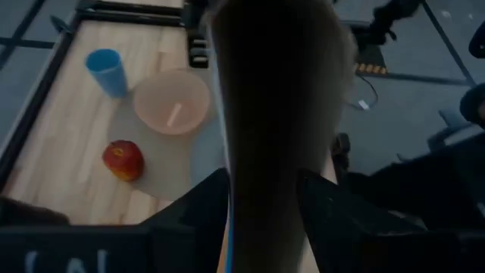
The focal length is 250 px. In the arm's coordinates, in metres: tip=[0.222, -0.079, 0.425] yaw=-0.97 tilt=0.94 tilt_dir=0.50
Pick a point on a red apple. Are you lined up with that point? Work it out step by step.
Red apple: at (123, 160)
Spot straight below the gripper: (218, 272)
Offset right in the image ≈ -0.199 m
Offset up in the image ≈ 0.181 m
Image right, in the arm's axes = (cos(yaw), sin(yaw)) = (cos(-0.97), sin(-0.97)) = (0.565, -0.825)
Image up, in the arm's axes = (-sin(yaw), cos(yaw)) = (0.825, 0.565)
Move = offset right × image right + offset up × image up = -0.199 × (0.565, -0.825) + 0.181 × (0.825, 0.565) = (0.037, 0.266) m
Target = tip + move = (0.222, -0.079) + (0.037, 0.266) = (0.259, 0.187) m
Length of the move = √(0.037² + 0.266²) = 0.269 m
Lined up (within 0.02 m)? 0.269 ≥ 0.02, so no
